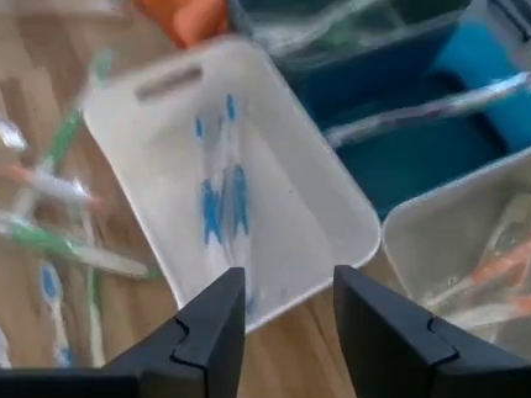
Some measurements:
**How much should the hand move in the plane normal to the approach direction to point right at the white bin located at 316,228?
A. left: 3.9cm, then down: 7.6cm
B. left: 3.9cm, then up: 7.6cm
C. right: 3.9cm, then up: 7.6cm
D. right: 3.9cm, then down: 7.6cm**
D

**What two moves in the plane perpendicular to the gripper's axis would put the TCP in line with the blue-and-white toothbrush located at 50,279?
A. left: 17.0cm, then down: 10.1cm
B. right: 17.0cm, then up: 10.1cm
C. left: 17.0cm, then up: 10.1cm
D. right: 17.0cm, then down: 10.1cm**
A

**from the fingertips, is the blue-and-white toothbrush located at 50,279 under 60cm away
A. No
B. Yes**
B

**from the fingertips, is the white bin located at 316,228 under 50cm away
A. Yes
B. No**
A

